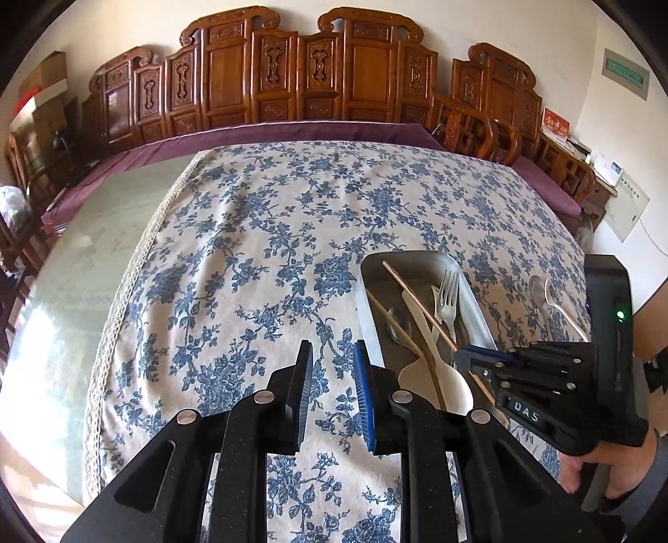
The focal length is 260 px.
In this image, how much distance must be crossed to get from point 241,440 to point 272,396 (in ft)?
0.073

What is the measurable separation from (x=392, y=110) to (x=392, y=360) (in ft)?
4.152

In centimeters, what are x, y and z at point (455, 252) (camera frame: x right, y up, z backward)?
(19.3, 5.1, -37.1)

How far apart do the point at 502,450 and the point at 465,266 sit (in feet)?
1.138

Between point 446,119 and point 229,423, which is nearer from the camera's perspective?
point 229,423

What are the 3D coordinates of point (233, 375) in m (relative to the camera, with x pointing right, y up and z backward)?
(-0.103, -0.094, -0.240)

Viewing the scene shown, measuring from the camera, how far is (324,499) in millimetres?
171

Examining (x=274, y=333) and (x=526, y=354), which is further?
(x=274, y=333)

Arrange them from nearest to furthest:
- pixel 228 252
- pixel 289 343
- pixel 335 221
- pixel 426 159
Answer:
pixel 289 343 → pixel 228 252 → pixel 335 221 → pixel 426 159

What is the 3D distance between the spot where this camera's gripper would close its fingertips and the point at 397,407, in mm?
60

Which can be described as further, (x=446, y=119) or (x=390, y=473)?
(x=446, y=119)

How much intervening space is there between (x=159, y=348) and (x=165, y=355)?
0.046 feet

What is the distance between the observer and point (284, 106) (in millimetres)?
1011

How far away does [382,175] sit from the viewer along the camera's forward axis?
0.500m

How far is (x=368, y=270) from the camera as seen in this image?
0.949ft

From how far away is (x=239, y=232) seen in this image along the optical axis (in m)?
0.368

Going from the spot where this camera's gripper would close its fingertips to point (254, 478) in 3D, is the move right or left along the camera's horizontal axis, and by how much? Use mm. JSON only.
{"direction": "left", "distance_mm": 19}

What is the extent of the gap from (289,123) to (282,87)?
21.5 cm

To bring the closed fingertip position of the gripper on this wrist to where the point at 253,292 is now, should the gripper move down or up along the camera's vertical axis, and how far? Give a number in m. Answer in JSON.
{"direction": "up", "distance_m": 0.025}

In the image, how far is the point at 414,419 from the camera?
6.8cm

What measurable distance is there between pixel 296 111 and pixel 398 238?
3.449 feet

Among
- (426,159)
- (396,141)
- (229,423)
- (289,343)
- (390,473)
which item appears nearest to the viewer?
(229,423)

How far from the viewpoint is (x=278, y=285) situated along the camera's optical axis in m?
0.314

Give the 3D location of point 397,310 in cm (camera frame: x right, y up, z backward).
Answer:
(7.1, -2.9, -28.0)

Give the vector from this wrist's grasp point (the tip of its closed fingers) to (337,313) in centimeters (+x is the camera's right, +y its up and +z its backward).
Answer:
(0.5, 0.1, -16.4)

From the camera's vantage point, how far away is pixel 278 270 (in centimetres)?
32.8

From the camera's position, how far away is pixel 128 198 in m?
0.442
